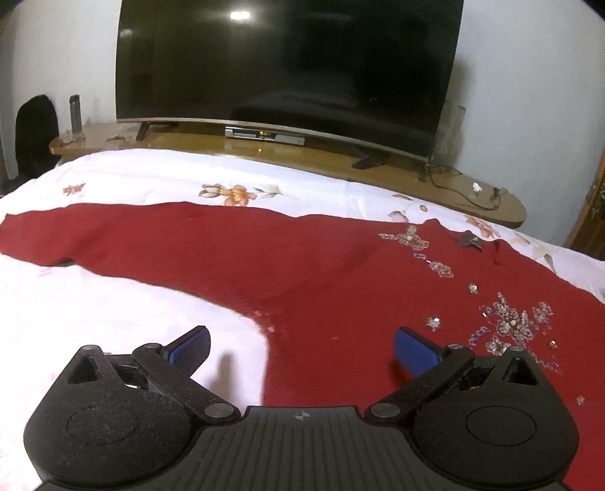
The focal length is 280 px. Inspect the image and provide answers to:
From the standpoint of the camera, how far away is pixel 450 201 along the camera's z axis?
70.3 cm

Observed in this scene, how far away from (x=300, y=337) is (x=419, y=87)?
81.3cm

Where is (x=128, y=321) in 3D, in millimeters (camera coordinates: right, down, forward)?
(-124, 43, 172)

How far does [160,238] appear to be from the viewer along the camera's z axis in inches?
9.63

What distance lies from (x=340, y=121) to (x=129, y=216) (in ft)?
2.339

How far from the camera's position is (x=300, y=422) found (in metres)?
0.058

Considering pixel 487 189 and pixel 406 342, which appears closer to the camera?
pixel 406 342

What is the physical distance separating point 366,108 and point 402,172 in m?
0.231

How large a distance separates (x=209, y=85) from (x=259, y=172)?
62.2 cm

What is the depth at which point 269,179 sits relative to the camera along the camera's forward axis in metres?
0.394

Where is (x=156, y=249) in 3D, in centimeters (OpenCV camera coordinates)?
(-13.1, -1.1, 23.4)

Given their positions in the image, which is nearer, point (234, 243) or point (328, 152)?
point (234, 243)

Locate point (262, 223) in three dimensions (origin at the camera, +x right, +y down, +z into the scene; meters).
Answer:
(-0.040, -0.039, 0.288)

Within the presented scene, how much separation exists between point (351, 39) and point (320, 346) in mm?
827

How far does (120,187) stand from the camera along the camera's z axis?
1.051ft

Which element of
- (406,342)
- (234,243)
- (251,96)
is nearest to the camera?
(406,342)

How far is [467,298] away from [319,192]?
0.786 ft

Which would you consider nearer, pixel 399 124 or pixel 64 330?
pixel 64 330

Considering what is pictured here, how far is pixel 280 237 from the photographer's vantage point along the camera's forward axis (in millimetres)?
275

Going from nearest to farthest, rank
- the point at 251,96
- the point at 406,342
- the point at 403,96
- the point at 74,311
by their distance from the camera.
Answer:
the point at 406,342
the point at 74,311
the point at 403,96
the point at 251,96

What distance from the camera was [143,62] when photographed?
723 mm

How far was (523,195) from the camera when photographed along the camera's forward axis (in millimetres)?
979

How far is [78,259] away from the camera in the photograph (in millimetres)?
203
